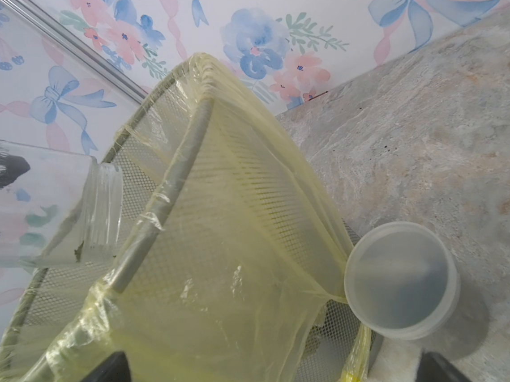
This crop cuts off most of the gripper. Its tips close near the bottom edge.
Q1. Please estimate how far the yellow bag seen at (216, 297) lies ahead of the gripper tips along its pointing axis. [centimeters] Digits only.
A1. 6.6

Q2. Estimate how far the yellow bag sits to the left or right of the gripper tips. [centimeters]
A2. left 3.7

